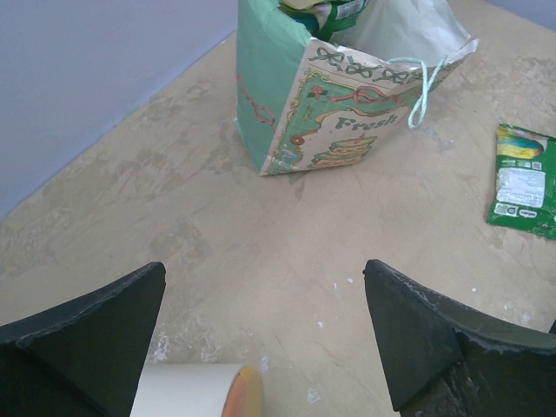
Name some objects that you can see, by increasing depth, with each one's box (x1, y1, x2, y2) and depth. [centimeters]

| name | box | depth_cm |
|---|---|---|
| white cylindrical object | [130, 364, 248, 417] | 23.4 |
| green paper gift bag | [236, 0, 478, 175] | 37.3 |
| green snack packet | [280, 0, 368, 42] | 39.9 |
| green snack packet | [486, 124, 556, 239] | 47.3 |

